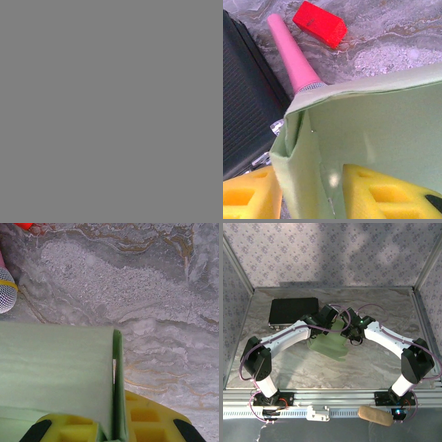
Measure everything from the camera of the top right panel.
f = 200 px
Input: To line the tool tip up with the red block located at (318, 22), do you move up or down in the image?
Options: down | up
Output: up
Input: Relative to my gripper, is the pink microphone located at (293, 58) on the left or the right?
Options: right | left
Output: left
Input: how far forward must the claw go to be level with the pink microphone located at (293, 58)
Options: 32 centimeters | 59 centimeters | 18 centimeters
Output: 18 centimeters
Input: Suppose you drive the end effector forward by 8 centimeters. Would you still come up short of the red block located at (318, 22)?
Options: No | Yes
Output: Yes
Input: The pink microphone located at (293, 58): how far above or below the gripper axis, as the wrist camera sees it? Round it.
Output: 1 centimeter up
